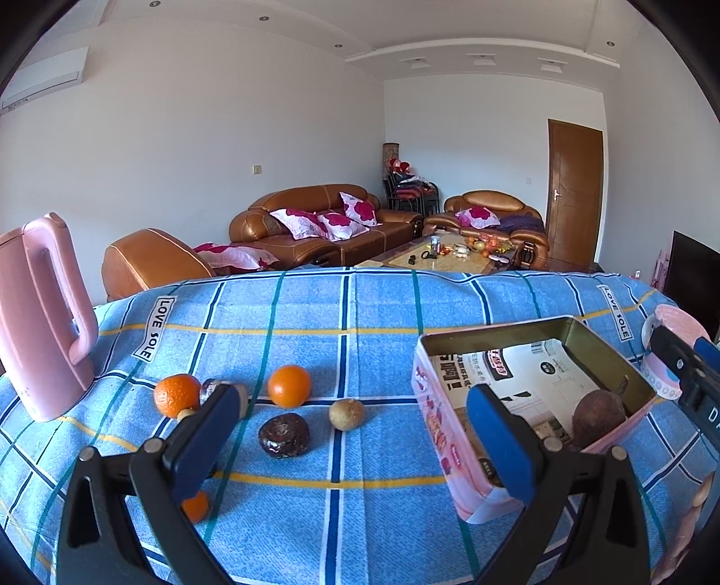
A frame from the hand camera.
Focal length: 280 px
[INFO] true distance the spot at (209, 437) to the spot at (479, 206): 386.5 cm.
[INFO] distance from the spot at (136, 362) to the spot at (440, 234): 245.4 cm.
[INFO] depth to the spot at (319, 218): 246.2 cm.
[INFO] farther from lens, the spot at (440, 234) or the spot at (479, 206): The spot at (479, 206).
